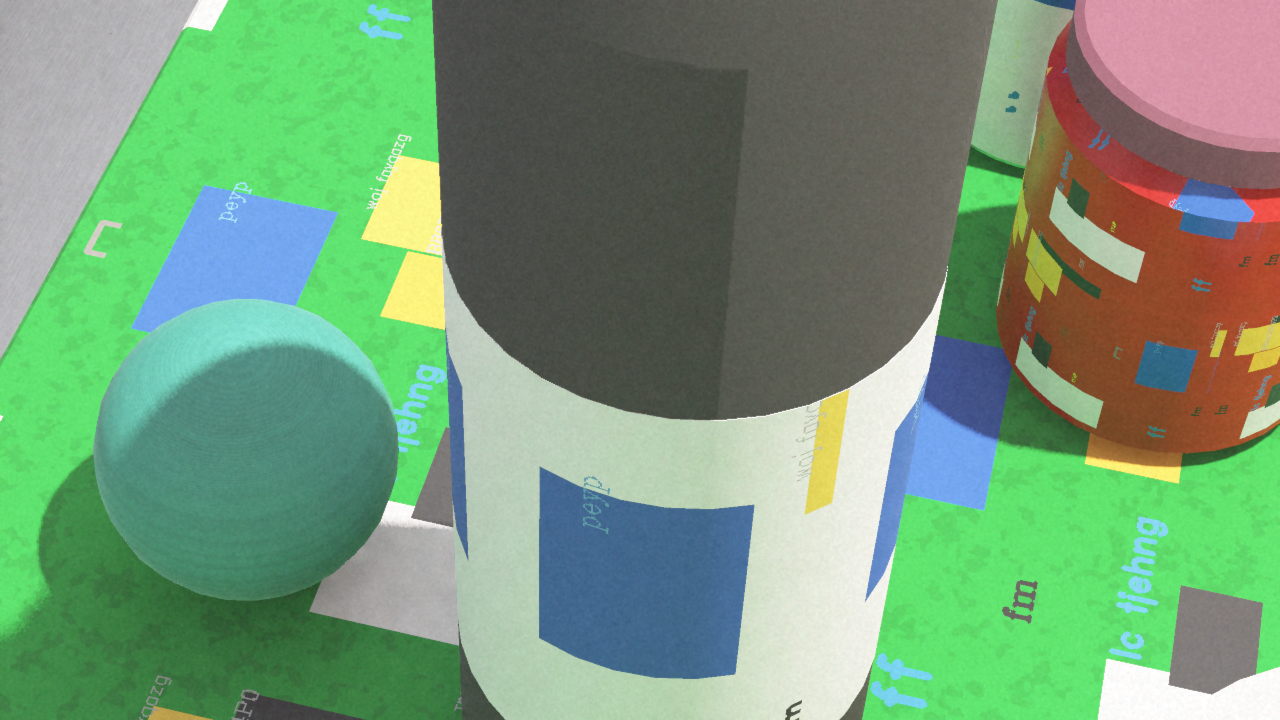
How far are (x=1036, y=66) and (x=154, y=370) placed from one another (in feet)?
0.79

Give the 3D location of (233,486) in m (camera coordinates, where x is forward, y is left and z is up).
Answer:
(0.511, 0.085, -0.026)

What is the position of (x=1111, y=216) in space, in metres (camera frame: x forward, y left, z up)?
(0.540, -0.104, 0.032)

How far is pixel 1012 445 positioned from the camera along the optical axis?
0.59 meters

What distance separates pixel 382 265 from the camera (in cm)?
62.6

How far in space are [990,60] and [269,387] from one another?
0.722ft

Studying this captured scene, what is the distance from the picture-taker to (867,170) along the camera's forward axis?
0.36m

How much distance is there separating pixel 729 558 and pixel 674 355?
5.6 cm

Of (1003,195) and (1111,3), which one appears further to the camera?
(1003,195)

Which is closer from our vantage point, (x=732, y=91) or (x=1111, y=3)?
(x=732, y=91)

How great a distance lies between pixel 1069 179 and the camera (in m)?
0.55

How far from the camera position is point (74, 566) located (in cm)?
56.3

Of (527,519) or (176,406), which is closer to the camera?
(527,519)

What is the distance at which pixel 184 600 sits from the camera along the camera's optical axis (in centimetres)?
55.7

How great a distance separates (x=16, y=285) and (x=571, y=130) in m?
1.17

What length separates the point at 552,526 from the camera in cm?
43.0

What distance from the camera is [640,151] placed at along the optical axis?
13.88 inches

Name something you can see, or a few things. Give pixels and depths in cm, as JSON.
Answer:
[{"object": "ball", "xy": [246, 449], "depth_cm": 51.1}]
